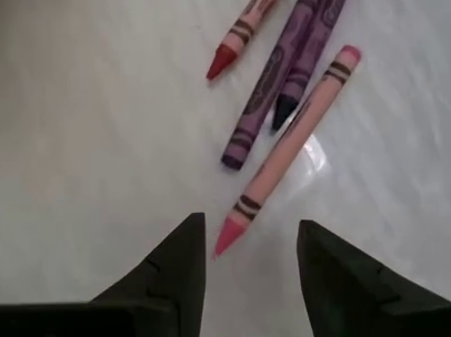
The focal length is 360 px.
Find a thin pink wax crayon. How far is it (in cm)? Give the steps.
Pixel: (283, 154)
Edges: (214, 255), (355, 48)
Size in the image = sqrt((355 - 214)^2 + (255 - 48)^2) = 250 px
Actual size ≈ 9.7 cm
Distance = focal length * actual size / size in the image = 360 * 9.7 / 250 = 14.0 cm
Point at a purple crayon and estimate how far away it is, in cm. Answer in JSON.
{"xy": [296, 32], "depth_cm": 13.7}
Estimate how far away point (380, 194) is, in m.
0.14
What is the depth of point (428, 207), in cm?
13.5
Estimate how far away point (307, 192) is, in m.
0.14
